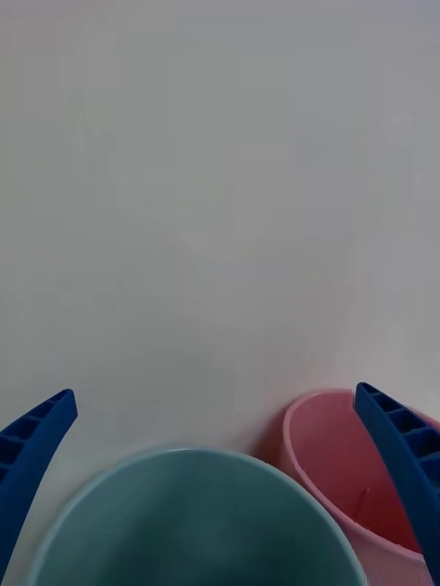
[request] Which is further off, the point at column 279, row 82 or the point at column 373, row 310? Use a full sentence.
[reply] Comparing the point at column 373, row 310 and the point at column 279, row 82, the more distant object is the point at column 373, row 310.
[request] Estimate the true distance between the point at column 373, row 310 and the point at column 214, row 241. Use a full sentence.
[reply] A string stretched from the point at column 373, row 310 to the point at column 214, row 241 would measure 211 mm.
[request] If I drew a straight line from the point at column 279, row 82 to the point at column 402, row 362, how long would it be? Use a full sentence.
[reply] The direct distance between the point at column 279, row 82 and the point at column 402, row 362 works out to 354 mm.
[request] How far is the point at column 214, row 241 from me, looking through this camera? Use a full sentence.
[reply] Relative to the camera, the point at column 214, row 241 sits at a depth of 218 mm.
[request] Determine the distance from the point at column 220, row 416 to the point at column 329, row 377. Use a full sentence.
[reply] Between the point at column 220, row 416 and the point at column 329, row 377, the distance is 130 mm.
[request] Need the closer of the point at column 402, row 362 and the point at column 220, row 416 to the camera. Use a full sentence.
[reply] Between the point at column 402, row 362 and the point at column 220, row 416, the one closer to the camera is the point at column 220, row 416.
[request] At what distance from the camera does the point at column 358, row 262 appear? Use a full sentence.
[reply] The camera's distance to the point at column 358, row 262 comes out to 312 mm.
